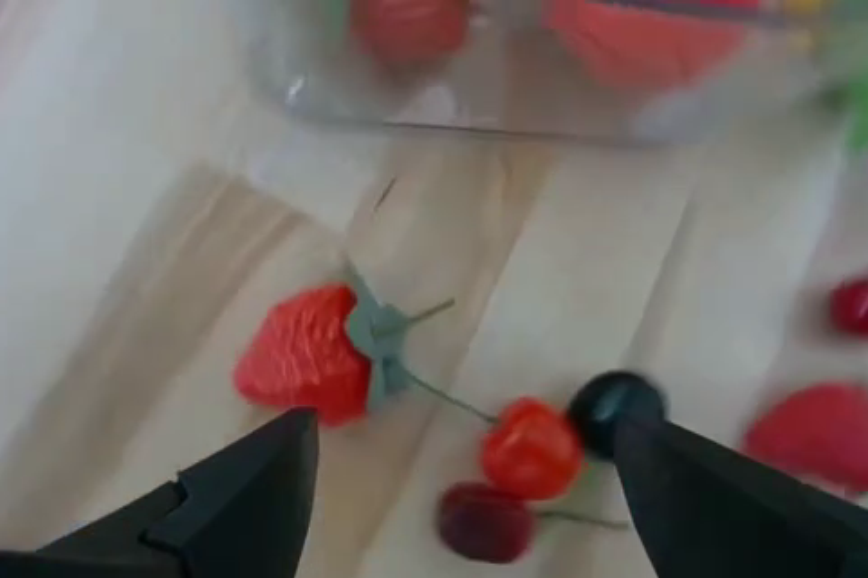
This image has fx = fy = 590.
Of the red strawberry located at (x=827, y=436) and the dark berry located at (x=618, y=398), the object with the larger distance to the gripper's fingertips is the red strawberry.
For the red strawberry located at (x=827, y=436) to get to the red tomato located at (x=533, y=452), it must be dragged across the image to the left.
